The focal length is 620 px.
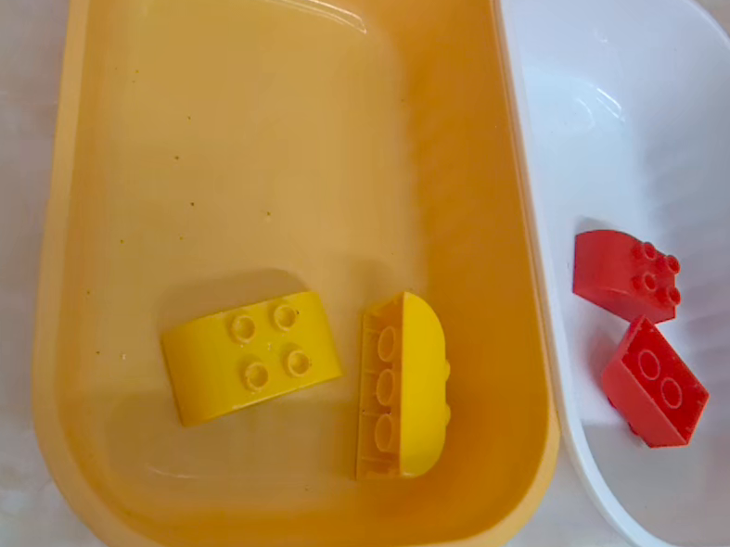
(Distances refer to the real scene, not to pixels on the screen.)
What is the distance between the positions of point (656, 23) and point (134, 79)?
0.865 ft

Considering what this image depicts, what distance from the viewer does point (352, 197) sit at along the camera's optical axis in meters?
0.279

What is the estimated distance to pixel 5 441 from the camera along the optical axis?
0.631ft

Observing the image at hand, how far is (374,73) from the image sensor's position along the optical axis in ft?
0.996

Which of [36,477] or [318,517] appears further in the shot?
[318,517]

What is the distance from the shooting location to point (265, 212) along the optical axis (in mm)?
257

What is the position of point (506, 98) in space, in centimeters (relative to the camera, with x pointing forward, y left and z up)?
(24.7, -5.3, 6.3)

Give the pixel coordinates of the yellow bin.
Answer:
(83, 111)

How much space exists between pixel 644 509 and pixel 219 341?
0.212 meters

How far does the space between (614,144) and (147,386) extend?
0.289 meters

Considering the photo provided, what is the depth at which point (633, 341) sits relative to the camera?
1.008 ft

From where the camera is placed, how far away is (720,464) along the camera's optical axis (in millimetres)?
319

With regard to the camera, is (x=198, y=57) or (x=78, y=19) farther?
(x=198, y=57)

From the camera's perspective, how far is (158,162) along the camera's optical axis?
24.1cm

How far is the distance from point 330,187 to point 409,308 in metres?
0.068

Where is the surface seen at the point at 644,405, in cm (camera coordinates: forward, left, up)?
(29.3, -12.3, -5.5)

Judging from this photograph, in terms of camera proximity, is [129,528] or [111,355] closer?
[129,528]

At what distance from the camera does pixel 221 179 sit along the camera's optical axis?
0.826 ft
